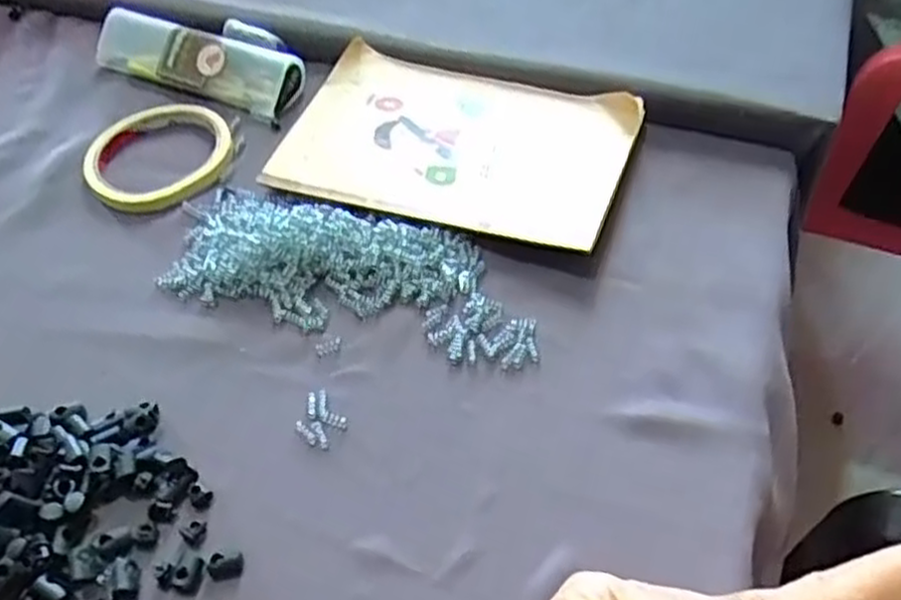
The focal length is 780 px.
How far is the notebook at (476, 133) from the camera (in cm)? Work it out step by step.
Opposite edges: (299, 116), (621, 182)
Real span ≈ 20.2 cm
Span in pixels = √((621 - 299)² + (182 - 116)²) = 329 px
Depth = focal length · real span / span in pixels = 780 · 20.2 / 329 = 47.9 cm
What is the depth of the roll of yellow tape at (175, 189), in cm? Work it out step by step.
Opposite edges: (91, 191), (227, 122)
Real span ≈ 9.7 cm
Span in pixels = √((227 - 91)² + (191 - 122)²) = 153 px
Depth = focal length · real span / span in pixels = 780 · 9.7 / 153 = 49.5 cm
